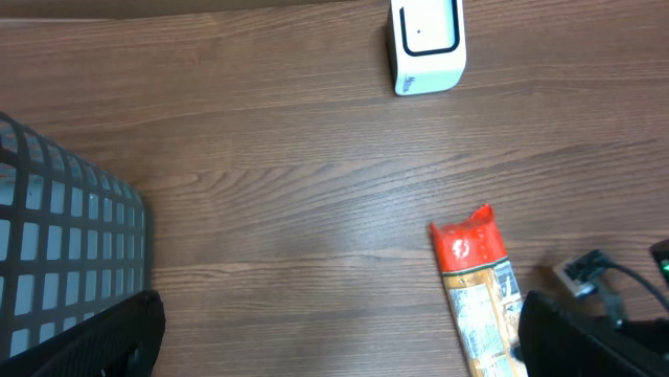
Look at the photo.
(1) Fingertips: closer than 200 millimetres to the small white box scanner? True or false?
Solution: false
